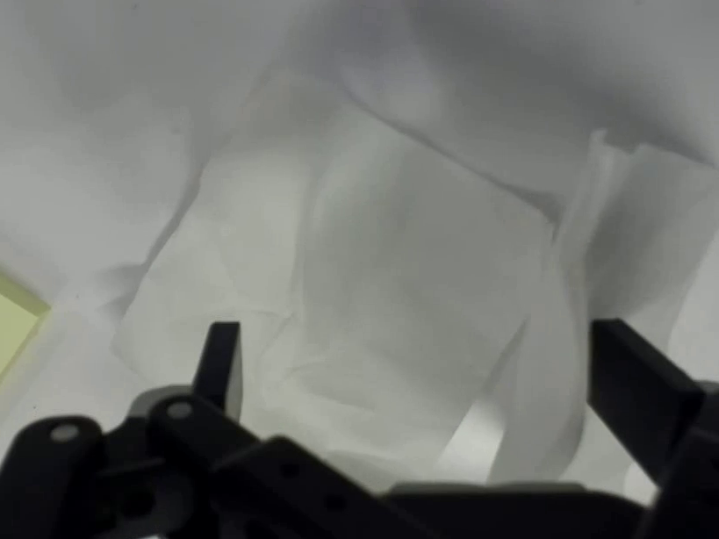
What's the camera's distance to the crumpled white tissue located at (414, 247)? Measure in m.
Looking through the camera, the crumpled white tissue located at (414, 247) is about 0.217 meters away.
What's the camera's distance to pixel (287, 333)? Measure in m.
Looking through the camera, pixel (287, 333) is about 0.223 meters away.
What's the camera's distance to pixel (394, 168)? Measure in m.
Looking through the camera, pixel (394, 168) is about 0.208 meters away.
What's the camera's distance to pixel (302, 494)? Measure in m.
Looking through the camera, pixel (302, 494) is about 0.087 meters away.
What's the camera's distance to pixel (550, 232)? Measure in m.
Looking through the camera, pixel (550, 232) is about 0.216 meters away.
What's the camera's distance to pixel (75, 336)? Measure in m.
Looking through the camera, pixel (75, 336) is about 0.225 meters away.
